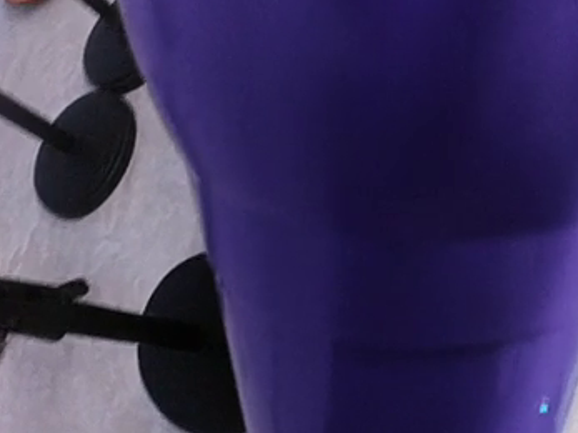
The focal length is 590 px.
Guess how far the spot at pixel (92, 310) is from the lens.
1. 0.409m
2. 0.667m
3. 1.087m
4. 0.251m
4.

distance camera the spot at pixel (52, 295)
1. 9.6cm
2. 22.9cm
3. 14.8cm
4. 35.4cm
2.

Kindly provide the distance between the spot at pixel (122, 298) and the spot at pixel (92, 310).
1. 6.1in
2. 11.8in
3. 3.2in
1.

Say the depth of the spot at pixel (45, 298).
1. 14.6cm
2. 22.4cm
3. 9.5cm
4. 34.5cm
2.

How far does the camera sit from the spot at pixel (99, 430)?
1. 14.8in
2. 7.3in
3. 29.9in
1.

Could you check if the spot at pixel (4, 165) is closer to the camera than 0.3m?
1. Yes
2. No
2.

